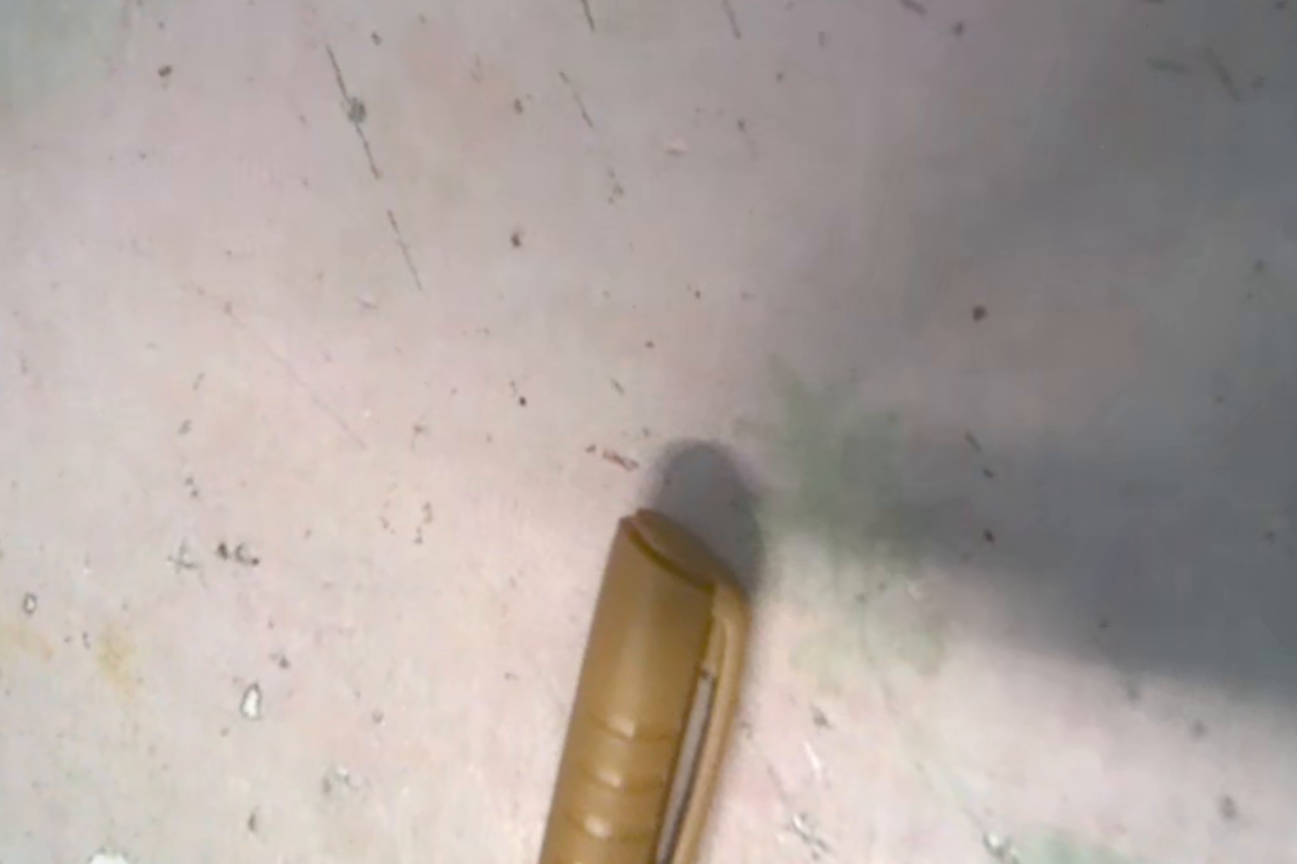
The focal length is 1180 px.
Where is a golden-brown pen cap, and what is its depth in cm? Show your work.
Location: (665, 623)
Opposite edges: (562, 760), (710, 796)
Apparent size = sqrt((710 - 562)^2 + (796 - 760)^2) = 152 px
Real size ≈ 1.8 cm
Distance = focal length * real size / apparent size = 1180 * 1.8 / 152 = 14.0 cm
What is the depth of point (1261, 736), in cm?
11.4
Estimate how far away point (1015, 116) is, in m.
0.12
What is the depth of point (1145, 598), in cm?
11.7
